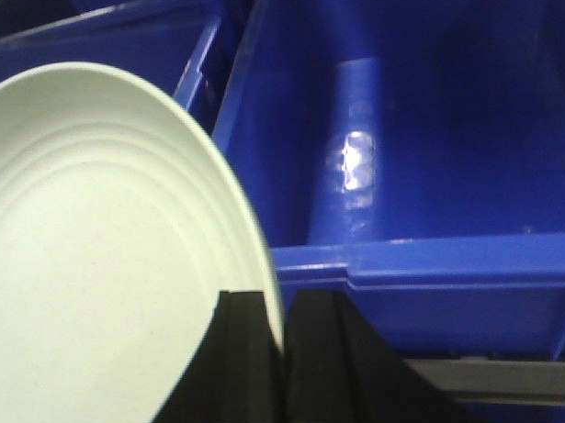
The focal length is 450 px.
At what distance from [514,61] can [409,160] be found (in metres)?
0.21

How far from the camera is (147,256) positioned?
16.0 cm

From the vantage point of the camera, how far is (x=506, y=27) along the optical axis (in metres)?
0.57

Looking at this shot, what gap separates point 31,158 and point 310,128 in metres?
0.45

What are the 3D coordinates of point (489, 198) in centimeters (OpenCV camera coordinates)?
(20.9, -1.3, 46.1)

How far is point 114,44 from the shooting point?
598 millimetres

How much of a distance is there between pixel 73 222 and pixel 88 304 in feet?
0.10

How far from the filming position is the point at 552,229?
42.9cm

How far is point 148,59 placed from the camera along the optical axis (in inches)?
23.86

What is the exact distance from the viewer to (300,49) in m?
0.61

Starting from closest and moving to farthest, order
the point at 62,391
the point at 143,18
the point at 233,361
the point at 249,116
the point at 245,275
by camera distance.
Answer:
the point at 233,361 → the point at 245,275 → the point at 62,391 → the point at 249,116 → the point at 143,18

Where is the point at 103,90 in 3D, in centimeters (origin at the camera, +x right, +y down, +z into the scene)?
(-6.1, -4.2, 15.5)

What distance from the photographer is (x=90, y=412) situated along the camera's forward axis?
0.546 feet

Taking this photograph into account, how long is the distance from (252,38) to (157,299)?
39.3cm

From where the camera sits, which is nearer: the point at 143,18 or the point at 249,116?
the point at 249,116

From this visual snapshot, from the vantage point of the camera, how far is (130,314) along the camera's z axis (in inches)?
6.37

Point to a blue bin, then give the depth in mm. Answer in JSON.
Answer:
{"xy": [429, 270], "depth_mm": 241}

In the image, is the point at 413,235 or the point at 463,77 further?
the point at 463,77
